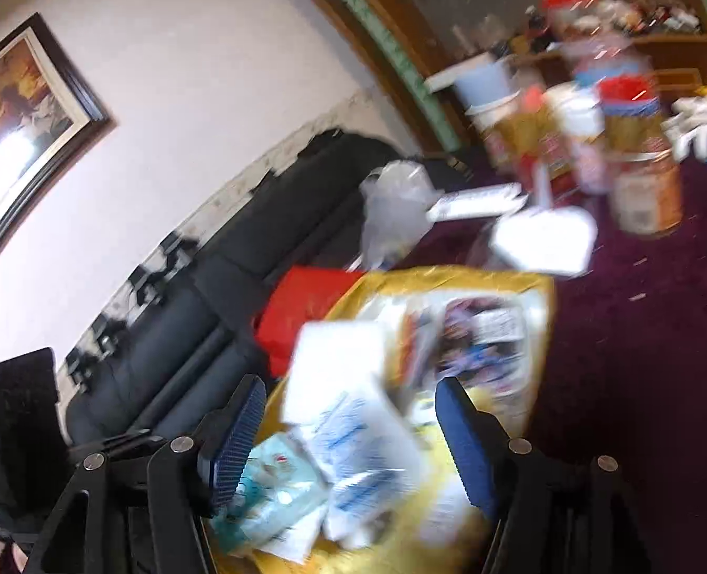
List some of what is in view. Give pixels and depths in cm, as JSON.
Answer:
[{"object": "black sofa", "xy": [169, 297], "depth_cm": 98.9}, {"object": "desiccant packet", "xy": [364, 443], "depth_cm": 14.8}, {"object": "teal packet", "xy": [275, 491], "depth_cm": 14.2}, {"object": "tray", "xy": [458, 275], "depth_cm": 25.9}]

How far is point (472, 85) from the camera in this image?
0.30 metres

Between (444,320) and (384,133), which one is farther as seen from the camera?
(384,133)

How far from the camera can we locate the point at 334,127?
138.6cm

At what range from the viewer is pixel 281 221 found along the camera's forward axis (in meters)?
1.16

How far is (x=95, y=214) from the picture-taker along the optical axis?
0.95 meters

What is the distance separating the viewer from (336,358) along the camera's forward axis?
210 millimetres

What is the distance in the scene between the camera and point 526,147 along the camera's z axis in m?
0.28

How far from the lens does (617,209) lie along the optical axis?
0.22 meters

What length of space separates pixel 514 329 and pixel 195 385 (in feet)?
3.31

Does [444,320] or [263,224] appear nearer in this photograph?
[444,320]

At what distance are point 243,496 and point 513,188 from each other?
1.310 ft

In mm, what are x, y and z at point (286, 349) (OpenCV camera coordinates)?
(-169, 156, 792)

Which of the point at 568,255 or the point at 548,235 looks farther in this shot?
the point at 548,235

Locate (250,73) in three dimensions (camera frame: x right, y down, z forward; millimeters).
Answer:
(-469, -1002, 1213)

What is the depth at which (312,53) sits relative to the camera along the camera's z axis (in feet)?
4.43

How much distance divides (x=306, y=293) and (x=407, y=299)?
0.58 m

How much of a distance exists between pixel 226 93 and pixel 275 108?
0.806ft
